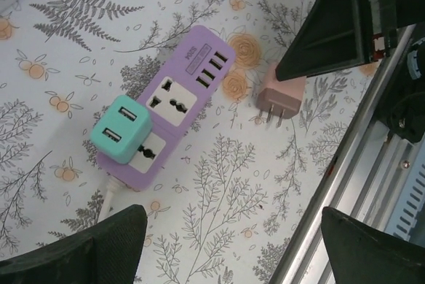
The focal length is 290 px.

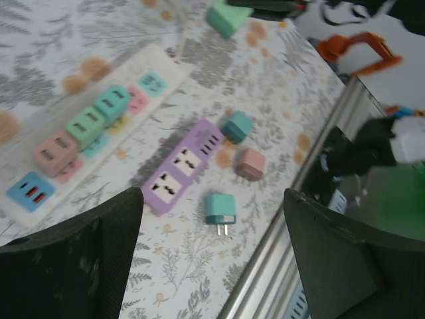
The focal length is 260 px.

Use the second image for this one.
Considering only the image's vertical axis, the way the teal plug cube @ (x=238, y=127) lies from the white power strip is down.
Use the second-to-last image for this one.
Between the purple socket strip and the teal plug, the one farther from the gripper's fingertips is the purple socket strip.
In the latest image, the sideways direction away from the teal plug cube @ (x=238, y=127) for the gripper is left.
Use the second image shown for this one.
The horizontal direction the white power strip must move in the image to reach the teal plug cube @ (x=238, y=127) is right.
